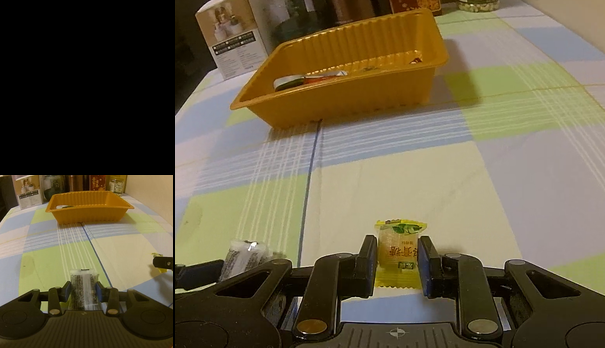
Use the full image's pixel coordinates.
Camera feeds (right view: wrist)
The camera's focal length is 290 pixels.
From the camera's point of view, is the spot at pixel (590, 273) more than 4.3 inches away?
Yes.
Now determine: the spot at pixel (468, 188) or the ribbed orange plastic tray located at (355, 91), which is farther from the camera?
ribbed orange plastic tray located at (355, 91)
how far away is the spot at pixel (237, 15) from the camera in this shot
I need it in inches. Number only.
18.6
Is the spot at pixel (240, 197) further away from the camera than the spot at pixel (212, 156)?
No.
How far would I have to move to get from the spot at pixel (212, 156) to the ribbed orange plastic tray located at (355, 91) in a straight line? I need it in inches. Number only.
9.4
